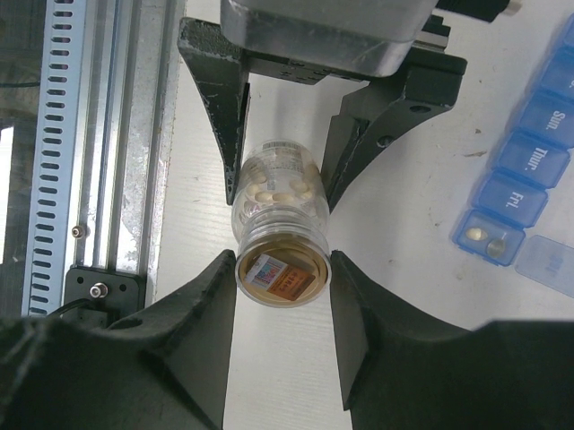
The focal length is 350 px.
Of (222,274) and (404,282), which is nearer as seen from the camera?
(222,274)

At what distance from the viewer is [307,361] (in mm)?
274

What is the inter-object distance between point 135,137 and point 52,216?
4.11 inches

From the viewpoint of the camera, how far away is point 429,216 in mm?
256

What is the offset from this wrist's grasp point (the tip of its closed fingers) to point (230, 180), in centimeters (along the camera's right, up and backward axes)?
(-3.0, 3.8, -4.5)

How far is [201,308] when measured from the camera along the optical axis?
86mm

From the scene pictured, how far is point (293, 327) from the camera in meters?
0.274

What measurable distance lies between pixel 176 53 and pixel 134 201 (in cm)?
12.6

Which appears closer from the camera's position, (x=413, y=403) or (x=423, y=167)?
(x=413, y=403)

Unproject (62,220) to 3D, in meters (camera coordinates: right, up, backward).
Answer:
(-0.197, -0.003, -0.302)

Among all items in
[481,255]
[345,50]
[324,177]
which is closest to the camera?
[345,50]

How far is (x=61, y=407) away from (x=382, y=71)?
0.080m

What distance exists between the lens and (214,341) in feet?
0.324

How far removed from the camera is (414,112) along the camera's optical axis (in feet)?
0.441

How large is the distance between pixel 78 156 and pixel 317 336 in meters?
0.250

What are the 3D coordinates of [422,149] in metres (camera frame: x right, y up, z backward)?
(0.098, 0.050, -0.254)

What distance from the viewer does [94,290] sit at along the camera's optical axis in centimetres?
30.1

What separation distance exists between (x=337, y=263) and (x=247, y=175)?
8.0 cm

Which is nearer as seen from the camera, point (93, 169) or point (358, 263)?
point (358, 263)

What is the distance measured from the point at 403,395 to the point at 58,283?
33.2 cm

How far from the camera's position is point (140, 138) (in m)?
0.288

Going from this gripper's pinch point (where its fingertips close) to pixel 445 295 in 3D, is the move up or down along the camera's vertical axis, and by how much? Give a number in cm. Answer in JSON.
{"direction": "down", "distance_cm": 4.0}

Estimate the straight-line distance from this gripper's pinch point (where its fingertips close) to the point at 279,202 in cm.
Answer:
2.6

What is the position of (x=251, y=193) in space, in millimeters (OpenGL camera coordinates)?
(-18, 12, -169)

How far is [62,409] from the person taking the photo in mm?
39

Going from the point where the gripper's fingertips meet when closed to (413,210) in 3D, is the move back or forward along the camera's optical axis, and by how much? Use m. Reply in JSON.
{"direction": "forward", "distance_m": 0.108}

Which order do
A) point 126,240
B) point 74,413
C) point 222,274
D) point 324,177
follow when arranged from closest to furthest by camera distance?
point 74,413 → point 222,274 → point 324,177 → point 126,240
